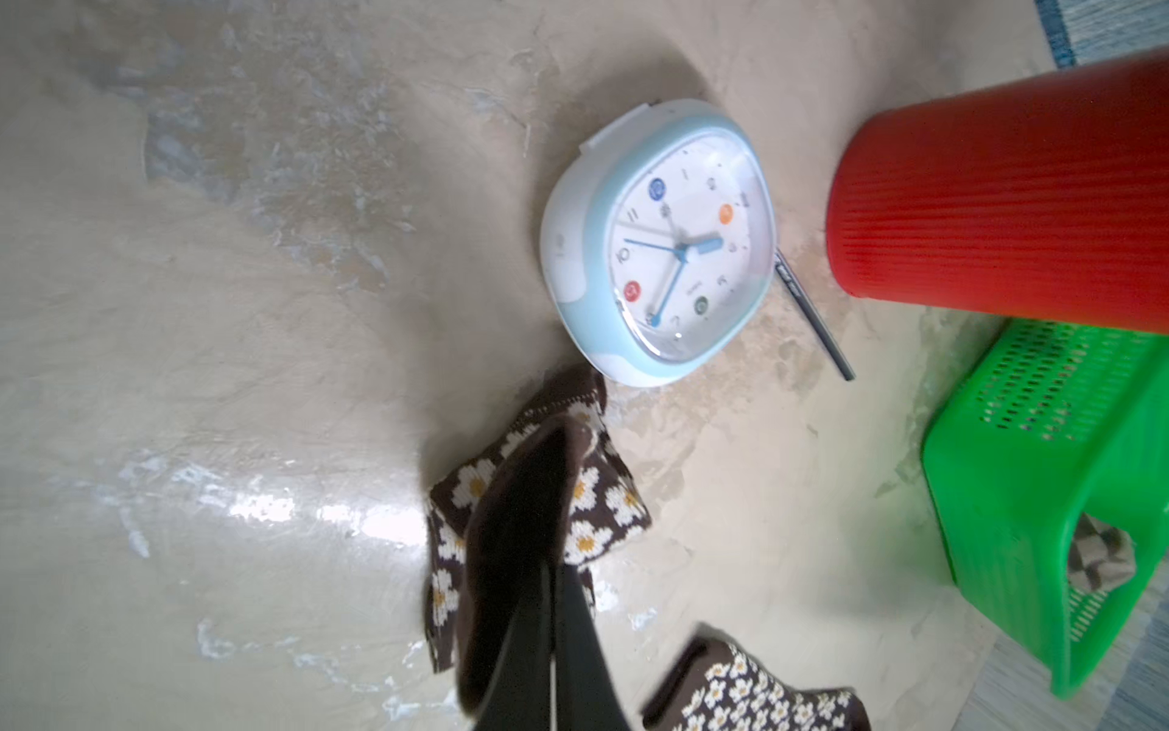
### How far is the green basket at column 1049, row 435 away from the clock at column 659, row 217? In cm, please.
34.4 cm

### Teleop here, how wide is the clock at column 659, row 217 so I can set the jaws? In cm, please.
9.2 cm

### The clock at column 659, row 217 is how far from the camera? In cm, please.
14.5 cm

### Guess how far the green basket at column 1049, row 435 is from the lens. In cm, please.
28.1 cm

